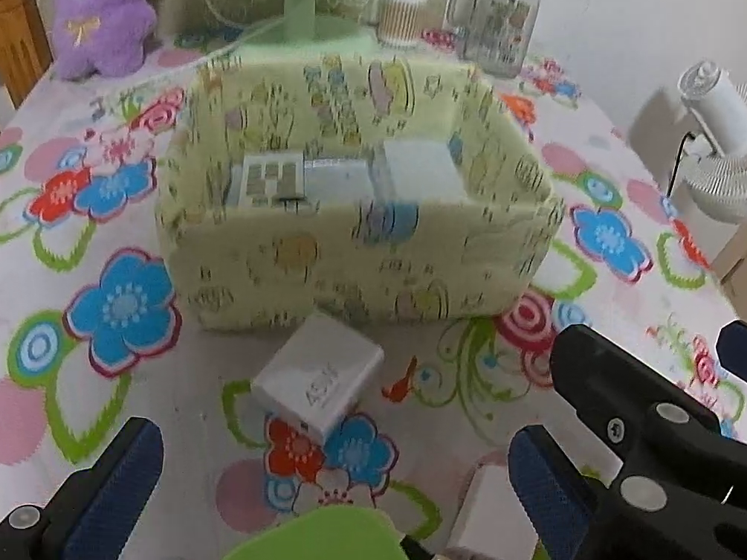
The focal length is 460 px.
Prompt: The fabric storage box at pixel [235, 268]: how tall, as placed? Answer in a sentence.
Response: Its top is 9.9 cm up.

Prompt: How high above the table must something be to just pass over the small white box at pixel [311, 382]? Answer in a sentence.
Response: Its top is 2.6 cm up.

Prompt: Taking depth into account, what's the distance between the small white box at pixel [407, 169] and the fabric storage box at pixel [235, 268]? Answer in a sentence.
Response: It comes to 14.9 cm.

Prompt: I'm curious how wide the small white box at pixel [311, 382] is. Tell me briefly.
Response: Close to 4.6 cm.

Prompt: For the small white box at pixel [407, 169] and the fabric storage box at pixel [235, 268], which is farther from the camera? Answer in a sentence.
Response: The small white box is deeper.

